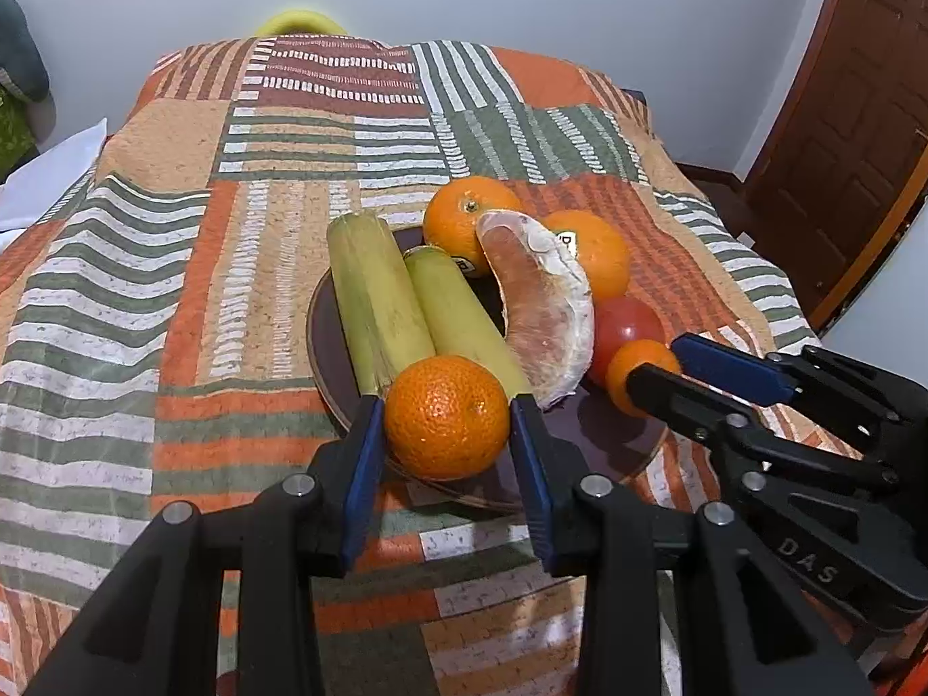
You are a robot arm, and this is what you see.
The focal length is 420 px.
Find the true width of the peeled pomelo segment.
(A) 21 mm (B) 90 mm (C) 43 mm
(C) 43 mm
The peeled pomelo segment at column 544, row 284 from the brown plate at column 616, row 443, distance?
(A) 84 mm (B) 50 mm (C) 30 mm (D) 140 mm
(A) 84 mm
